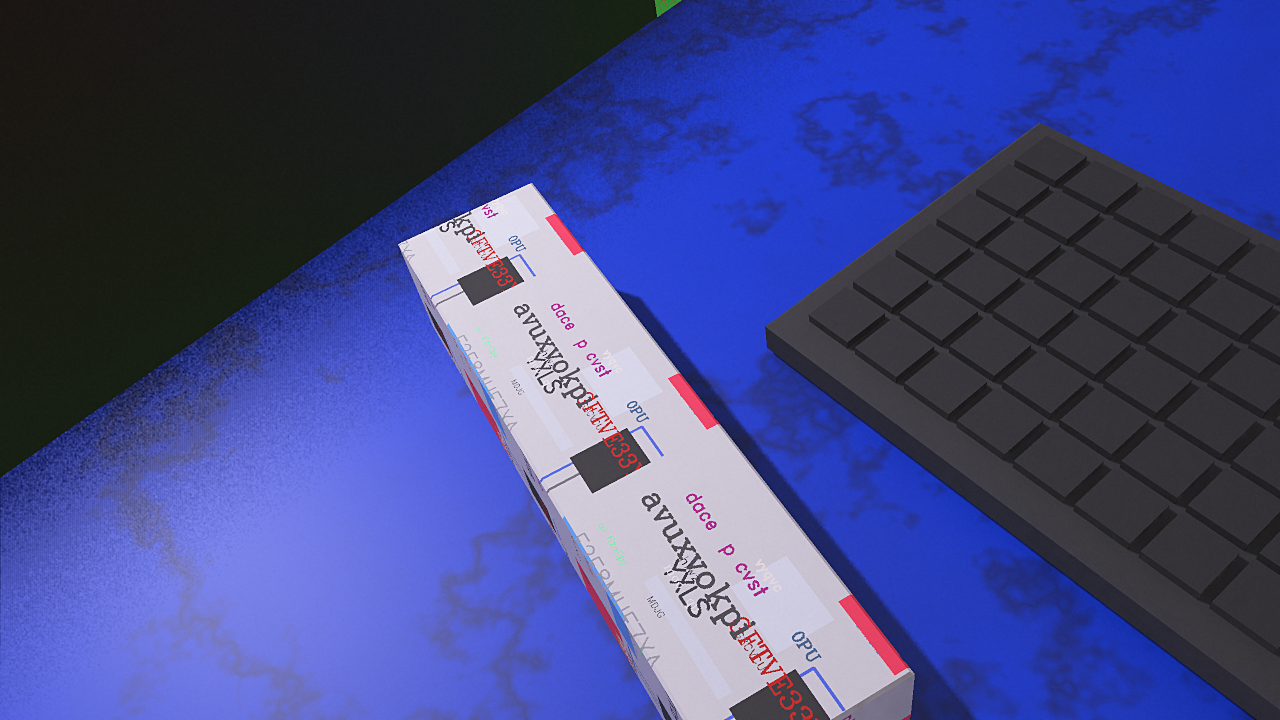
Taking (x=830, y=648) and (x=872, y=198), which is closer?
(x=830, y=648)

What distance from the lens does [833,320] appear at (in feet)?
1.103

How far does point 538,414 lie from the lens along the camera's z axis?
29.9 cm

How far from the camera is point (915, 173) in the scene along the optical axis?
0.398 meters

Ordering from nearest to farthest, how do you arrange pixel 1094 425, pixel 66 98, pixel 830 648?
pixel 830 648 → pixel 1094 425 → pixel 66 98

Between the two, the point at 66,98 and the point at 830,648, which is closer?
the point at 830,648

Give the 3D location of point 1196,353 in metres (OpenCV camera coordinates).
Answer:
(0.154, -0.002, 0.310)

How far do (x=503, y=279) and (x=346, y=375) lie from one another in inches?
2.97

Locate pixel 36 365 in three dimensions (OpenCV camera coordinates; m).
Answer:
(-0.394, 0.004, 0.731)

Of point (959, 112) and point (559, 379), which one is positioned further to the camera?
point (959, 112)

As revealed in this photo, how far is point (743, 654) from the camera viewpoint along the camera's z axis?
246mm

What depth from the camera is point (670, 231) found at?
0.396 m

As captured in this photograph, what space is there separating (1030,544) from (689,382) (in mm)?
112

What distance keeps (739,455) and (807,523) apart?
0.144 ft

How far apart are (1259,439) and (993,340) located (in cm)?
7.2

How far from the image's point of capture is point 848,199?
394 millimetres

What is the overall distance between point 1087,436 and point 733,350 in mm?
109

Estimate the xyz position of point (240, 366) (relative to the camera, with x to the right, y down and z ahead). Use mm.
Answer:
(-137, 2, 384)

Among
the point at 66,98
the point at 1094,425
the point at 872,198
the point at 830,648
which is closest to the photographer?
the point at 830,648

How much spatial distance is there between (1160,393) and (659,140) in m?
0.207

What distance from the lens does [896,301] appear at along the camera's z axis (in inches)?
13.29

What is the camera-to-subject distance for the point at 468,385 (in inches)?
14.08

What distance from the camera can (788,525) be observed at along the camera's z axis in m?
0.266
